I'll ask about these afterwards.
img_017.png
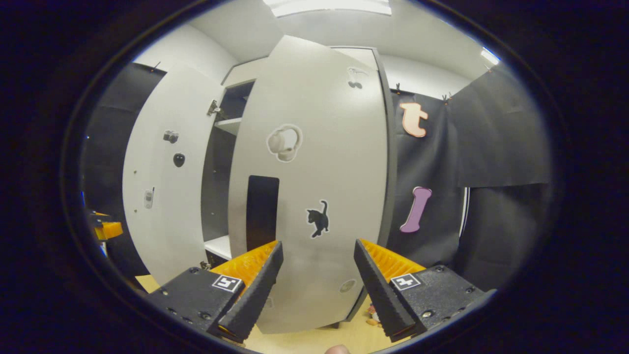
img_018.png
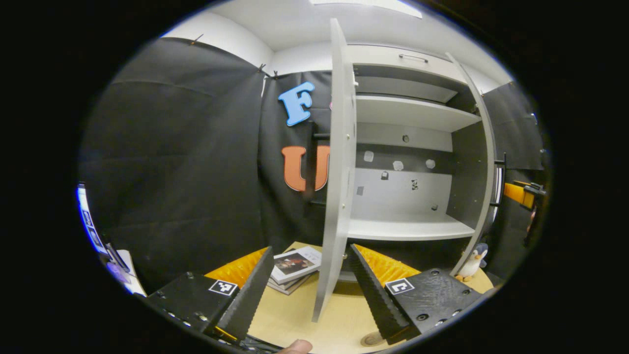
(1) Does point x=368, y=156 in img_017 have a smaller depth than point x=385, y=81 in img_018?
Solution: Yes
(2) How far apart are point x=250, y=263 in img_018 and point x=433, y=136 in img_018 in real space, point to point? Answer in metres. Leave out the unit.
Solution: 0.78
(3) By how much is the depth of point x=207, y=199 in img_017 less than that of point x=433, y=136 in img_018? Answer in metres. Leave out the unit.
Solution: 0.11
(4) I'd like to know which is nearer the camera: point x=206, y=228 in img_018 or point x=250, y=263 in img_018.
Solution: point x=250, y=263 in img_018
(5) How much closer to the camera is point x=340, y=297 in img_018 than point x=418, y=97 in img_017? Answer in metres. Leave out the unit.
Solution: 0.39
